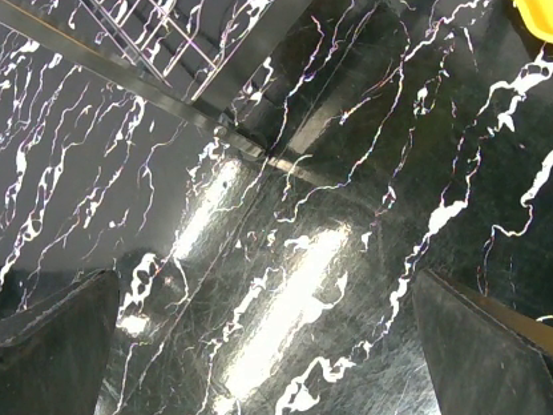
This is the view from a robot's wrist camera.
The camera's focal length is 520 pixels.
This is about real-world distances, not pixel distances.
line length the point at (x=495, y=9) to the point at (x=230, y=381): 0.316 metres
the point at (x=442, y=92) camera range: 0.347 metres
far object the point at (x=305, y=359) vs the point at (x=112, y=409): The point at (x=112, y=409)
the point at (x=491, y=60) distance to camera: 0.335 metres
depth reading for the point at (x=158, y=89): 0.290 metres
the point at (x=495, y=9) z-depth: 0.339 metres
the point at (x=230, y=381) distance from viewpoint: 0.387 metres
